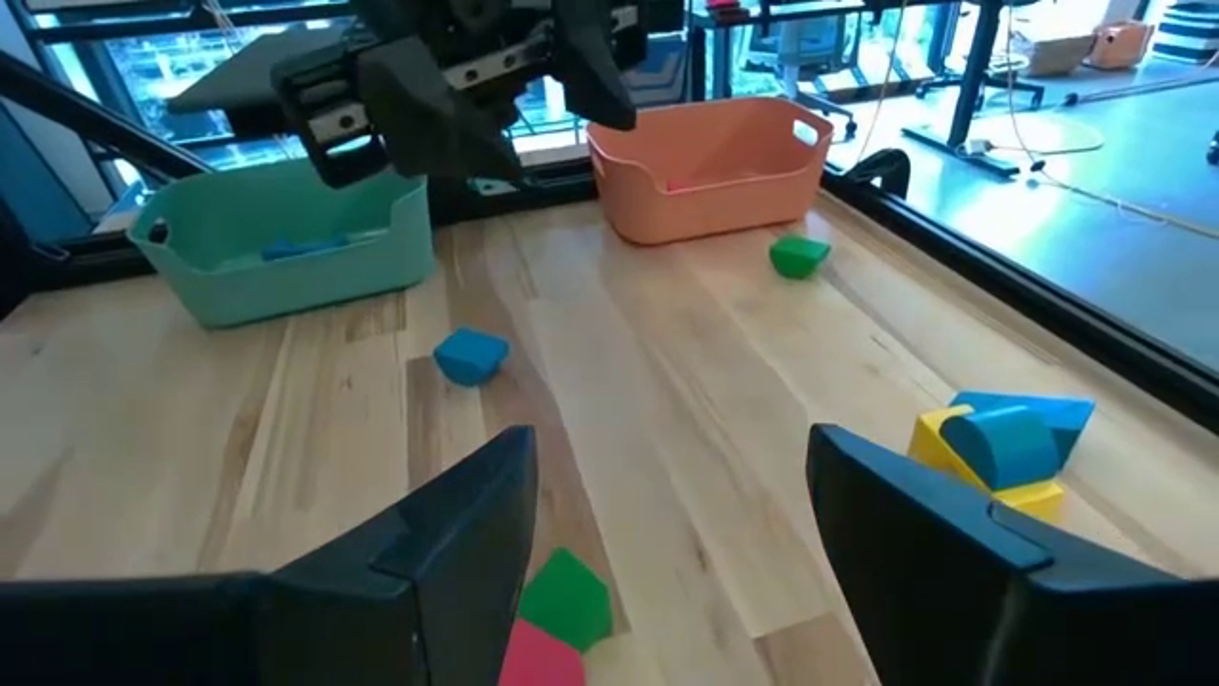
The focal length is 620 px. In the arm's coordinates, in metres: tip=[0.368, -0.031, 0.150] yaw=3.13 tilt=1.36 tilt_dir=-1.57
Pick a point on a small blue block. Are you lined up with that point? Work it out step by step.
Small blue block: pixel (471, 353)
Spot straight below the gripper: below the picture
Gap right in the picture ≈ -0.113 m
Gap up in the picture ≈ 0.236 m
Picture right, in the arm's axes = (cos(yaw), sin(yaw)) = (cos(3.13), sin(3.13)) = (-1.000, 0.012)
Picture up, in the arm's axes = (-sin(yaw), cos(yaw)) = (-0.012, -1.000)
Move = gap right × picture right + gap up × picture up = -0.113 × (-1.000, 0.012) + 0.236 × (-0.012, -1.000) = (0.110, -0.237) m
Target = tip + move = (0.368, -0.031) + (0.110, -0.237) = (0.478, -0.268) m
Distance to move = √(0.110² + (-0.237)²) = 0.261 m
Lined up (within 0.02 m)? 0.261 ≥ 0.02, so no
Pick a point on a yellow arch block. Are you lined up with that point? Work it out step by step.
Yellow arch block: pixel (1042, 496)
Spot straight below the gripper: below the picture
Gap right in the picture ≈ 0.158 m
Gap up in the picture ≈ 0.101 m
Picture right, in the arm's axes = (cos(yaw), sin(yaw)) = (cos(3.13), sin(3.13)) = (-1.000, 0.012)
Picture up, in the arm's axes = (-sin(yaw), cos(yaw)) = (-0.012, -1.000)
Move = gap right × picture right + gap up × picture up = 0.158 × (-1.000, 0.012) + 0.101 × (-0.012, -1.000) = (-0.159, -0.099) m
Target = tip + move = (0.368, -0.031) + (-0.159, -0.099) = (0.209, -0.130) m
Distance to move = √((-0.159)² + (-0.099)²) = 0.187 m
Lined up (within 0.02 m)? 0.187 ≥ 0.02, so no
